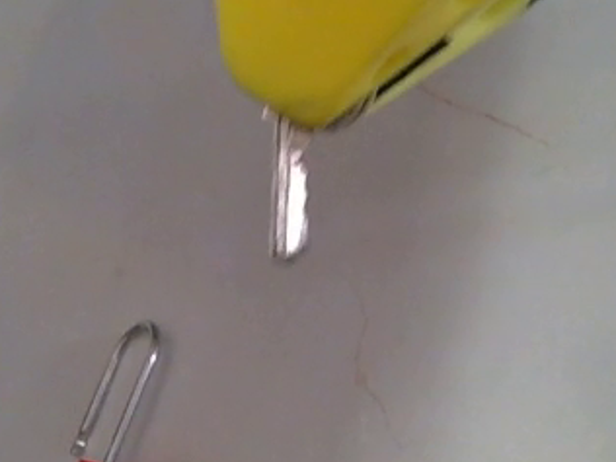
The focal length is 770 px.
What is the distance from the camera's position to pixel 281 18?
8.5 cm

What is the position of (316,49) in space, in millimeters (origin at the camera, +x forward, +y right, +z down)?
(85, 1, -19)

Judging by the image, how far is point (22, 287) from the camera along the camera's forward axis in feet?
1.175

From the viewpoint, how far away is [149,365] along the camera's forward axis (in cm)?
29.6

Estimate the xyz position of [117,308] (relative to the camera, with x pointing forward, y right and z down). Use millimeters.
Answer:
(322, -79, 33)

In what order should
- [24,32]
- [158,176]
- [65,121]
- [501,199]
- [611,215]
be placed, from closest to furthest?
[611,215], [501,199], [158,176], [65,121], [24,32]

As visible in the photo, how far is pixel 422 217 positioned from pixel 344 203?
0.034m

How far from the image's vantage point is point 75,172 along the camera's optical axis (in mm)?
382

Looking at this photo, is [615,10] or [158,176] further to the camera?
[158,176]

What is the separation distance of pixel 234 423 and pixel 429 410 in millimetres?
72

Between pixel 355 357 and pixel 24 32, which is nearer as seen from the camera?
pixel 355 357

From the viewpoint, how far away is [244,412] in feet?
0.877

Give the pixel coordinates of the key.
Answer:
(287, 195)

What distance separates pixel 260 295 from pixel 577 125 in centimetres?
12.8

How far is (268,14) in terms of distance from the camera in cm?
8.6

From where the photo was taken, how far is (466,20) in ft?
0.289

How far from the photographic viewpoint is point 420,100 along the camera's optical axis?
30.1cm

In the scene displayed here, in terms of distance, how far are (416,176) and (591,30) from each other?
0.267 feet
